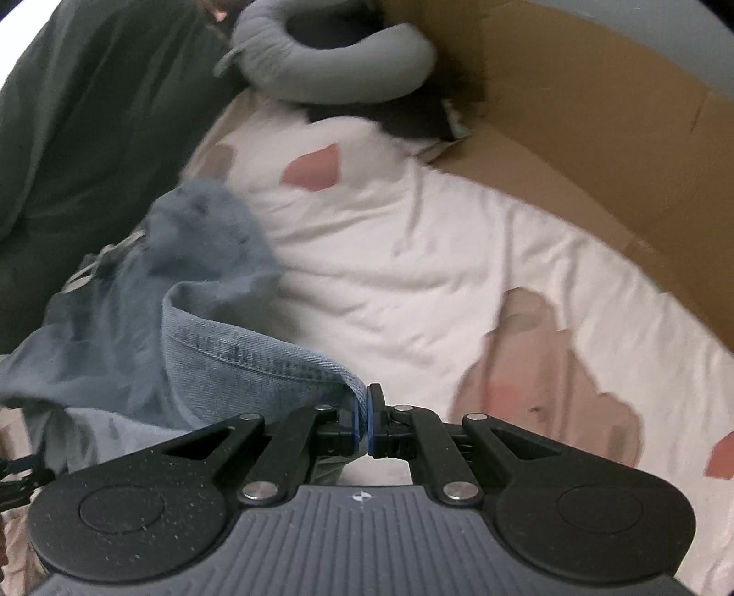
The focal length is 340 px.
Looking at point (388,340) and point (479,503), the camera sits closer to point (479,503).
The distance from the camera to point (453,243) is 328 millimeters.
Point (157,245) lies at roughly 334 millimeters from the camera.
Out of point (290,475) and point (303,116), closest to the camera is point (290,475).
Point (308,345) lies at roughly 317 millimeters from the camera.
